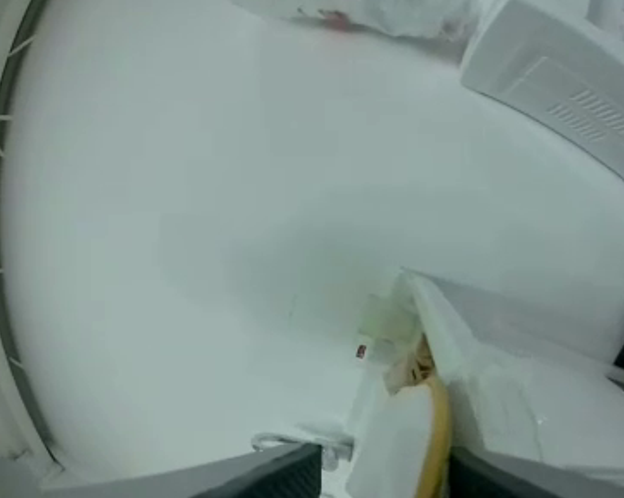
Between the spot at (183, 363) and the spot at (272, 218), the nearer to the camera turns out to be the spot at (272, 218).
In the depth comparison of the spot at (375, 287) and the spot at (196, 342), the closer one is the spot at (375, 287).
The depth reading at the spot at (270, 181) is 19.3 in.
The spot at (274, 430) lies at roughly 19.8 in from the camera.
